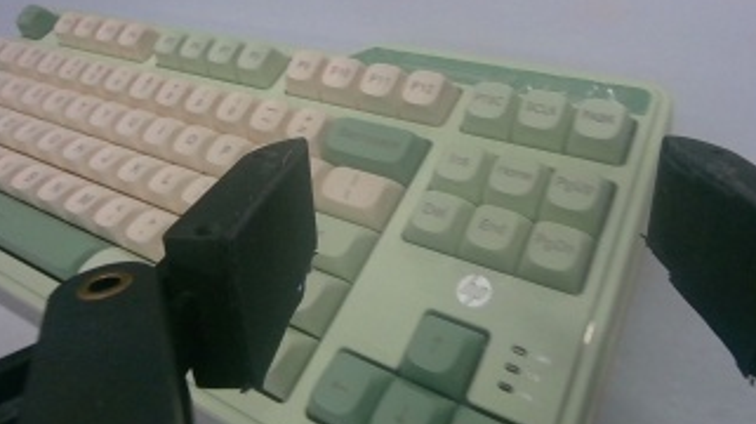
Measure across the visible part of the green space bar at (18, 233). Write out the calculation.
Actual size ≈ 1.7 cm
Edge pixels: (10, 251), (30, 208)
Apparent size = √((30 - 10)² + (251 - 208)²) = 47 px
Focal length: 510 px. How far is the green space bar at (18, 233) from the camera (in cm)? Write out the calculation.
Distance = focal length · actual size / apparent size = 510 · 1.7 / 47 = 18.4 cm
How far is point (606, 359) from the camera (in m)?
0.139
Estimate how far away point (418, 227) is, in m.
0.158
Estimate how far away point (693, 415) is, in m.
0.139
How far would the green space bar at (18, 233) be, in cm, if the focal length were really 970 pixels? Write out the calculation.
Distance = focal length · actual size / apparent size = 970 · 1.7 / 47 = 35.1 cm
